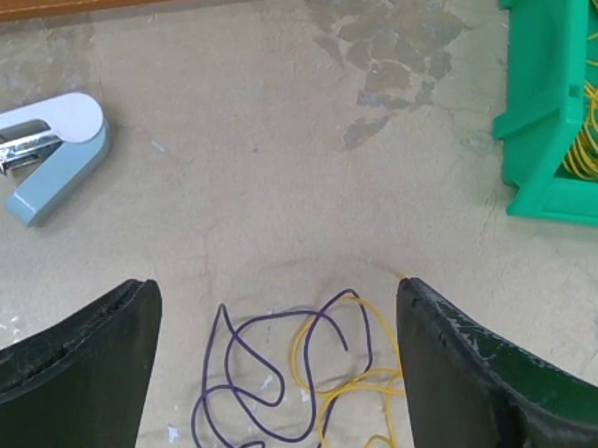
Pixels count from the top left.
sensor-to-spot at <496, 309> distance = 35 cm
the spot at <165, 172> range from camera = 32 cm
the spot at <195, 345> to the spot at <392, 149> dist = 16 cm
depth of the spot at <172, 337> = 31 cm
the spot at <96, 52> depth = 32 cm
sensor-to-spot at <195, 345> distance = 32 cm
